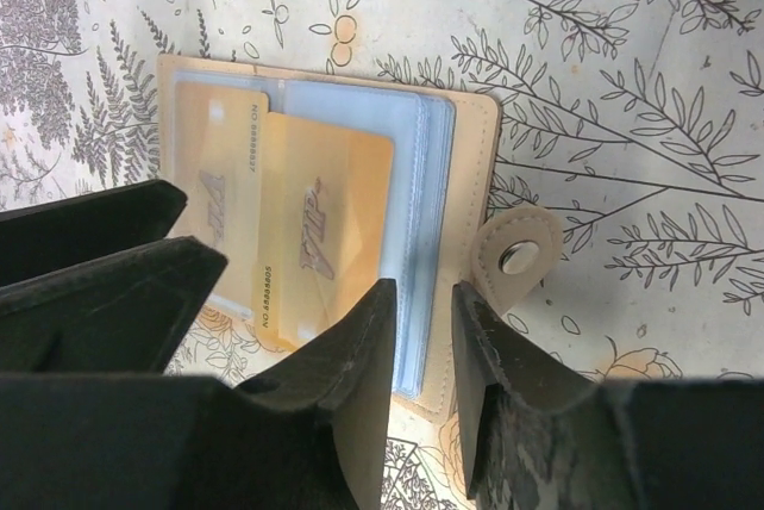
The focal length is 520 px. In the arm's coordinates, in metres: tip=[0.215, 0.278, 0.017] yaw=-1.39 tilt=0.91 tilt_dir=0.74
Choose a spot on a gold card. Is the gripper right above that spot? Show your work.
Gold card: pixel (327, 161)
Going straight down, the gripper lands at: (442, 285)
Gap right in the picture ≈ -0.043 m
Gap up in the picture ≈ 0.037 m
Picture right, in the arm's axes = (cos(yaw), sin(yaw)) = (cos(-1.39), sin(-1.39)) = (0.180, -0.984)
Picture up, in the arm's axes = (-sin(yaw), cos(yaw)) = (0.984, 0.180)
Move = gap right × picture right + gap up × picture up = -0.043 × (0.180, -0.984) + 0.037 × (0.984, 0.180) = (0.029, 0.049) m
Goal = tip + move = (0.215, 0.278) + (0.029, 0.049) = (0.244, 0.327) m
Distance to move = √(0.029² + 0.049²) = 0.057 m
Lined up (within 0.02 m)? 0.057 ≥ 0.02, so no
